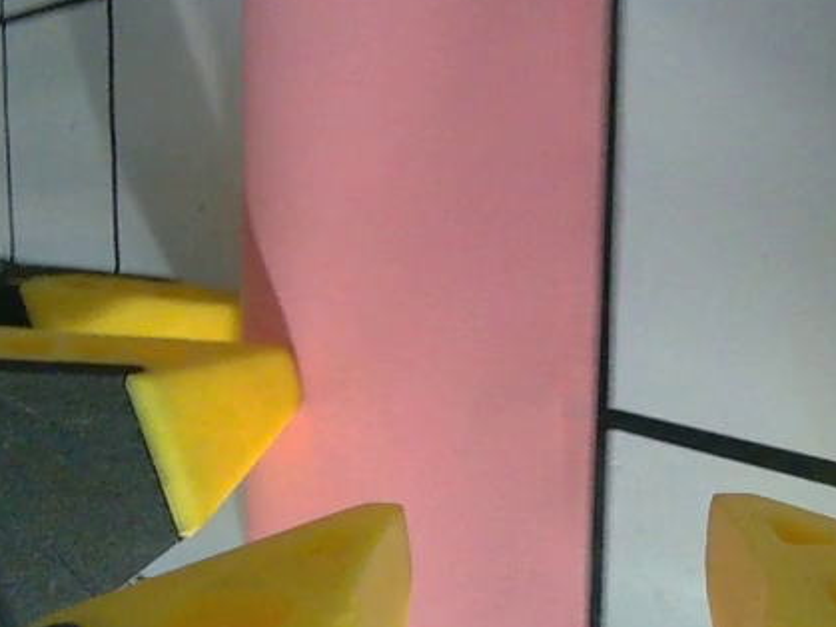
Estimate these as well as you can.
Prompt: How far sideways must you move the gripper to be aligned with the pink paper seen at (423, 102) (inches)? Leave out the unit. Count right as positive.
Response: -1

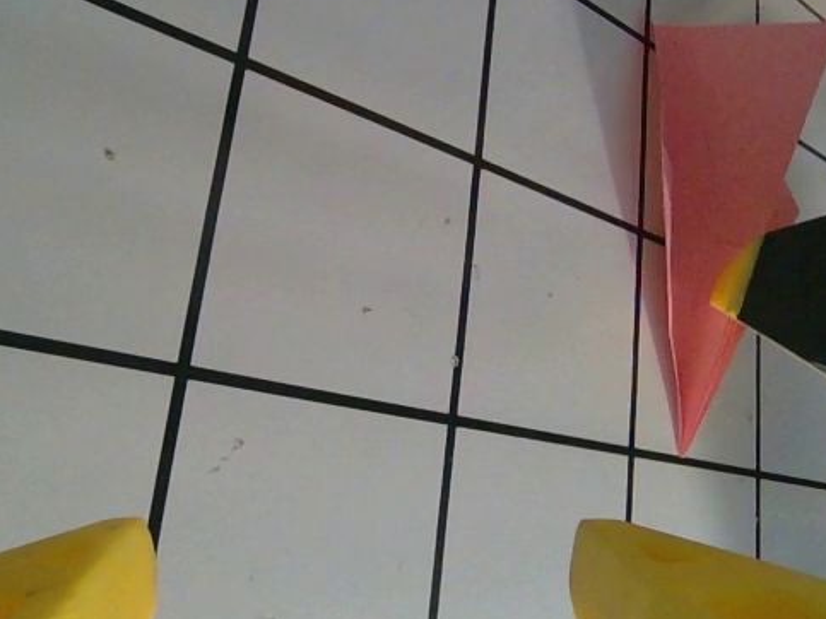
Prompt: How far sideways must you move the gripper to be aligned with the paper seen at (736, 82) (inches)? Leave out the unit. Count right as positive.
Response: +7

